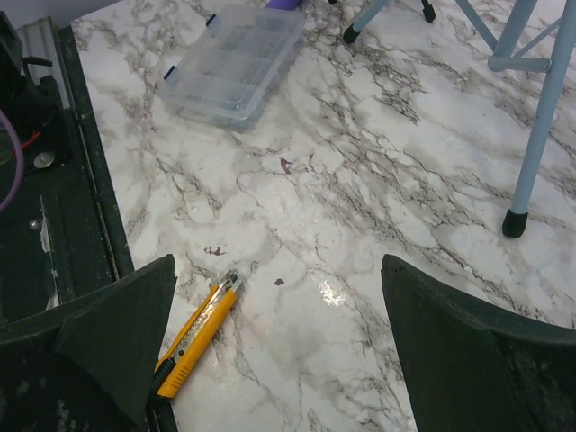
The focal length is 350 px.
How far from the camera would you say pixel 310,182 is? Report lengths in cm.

41.6cm, roughly.

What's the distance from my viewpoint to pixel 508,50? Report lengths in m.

0.391m from the camera.

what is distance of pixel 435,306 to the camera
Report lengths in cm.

That's 9.3cm.

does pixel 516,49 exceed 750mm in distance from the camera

no

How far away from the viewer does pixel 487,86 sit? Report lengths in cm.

Approximately 44.8cm.

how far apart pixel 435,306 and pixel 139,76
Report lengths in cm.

approx 59.1cm

